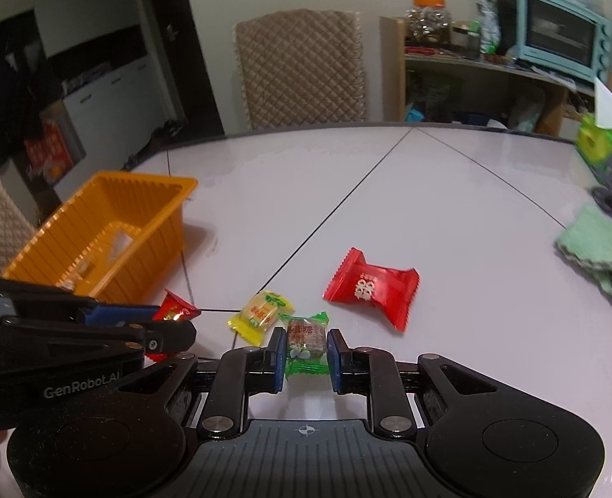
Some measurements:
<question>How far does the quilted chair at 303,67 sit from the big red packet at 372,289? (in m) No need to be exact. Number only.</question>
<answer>0.95</answer>
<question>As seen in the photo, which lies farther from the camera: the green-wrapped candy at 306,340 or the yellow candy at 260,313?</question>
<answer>yellow candy</answer>
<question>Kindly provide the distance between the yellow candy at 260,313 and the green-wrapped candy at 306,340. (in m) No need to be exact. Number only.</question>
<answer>0.09</answer>
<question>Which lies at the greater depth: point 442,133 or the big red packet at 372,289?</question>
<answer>point 442,133</answer>
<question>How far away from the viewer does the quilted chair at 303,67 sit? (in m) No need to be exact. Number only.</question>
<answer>0.90</answer>
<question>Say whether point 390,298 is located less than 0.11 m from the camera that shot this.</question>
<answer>Nope.</answer>
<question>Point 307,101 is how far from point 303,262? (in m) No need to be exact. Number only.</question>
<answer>0.89</answer>
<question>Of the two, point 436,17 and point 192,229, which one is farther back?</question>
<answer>point 436,17</answer>
